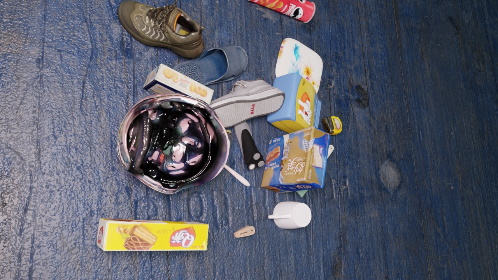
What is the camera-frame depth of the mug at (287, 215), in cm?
103.8
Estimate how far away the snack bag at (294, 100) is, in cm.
114.0
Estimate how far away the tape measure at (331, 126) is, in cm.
123.3
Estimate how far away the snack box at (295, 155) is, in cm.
101.3
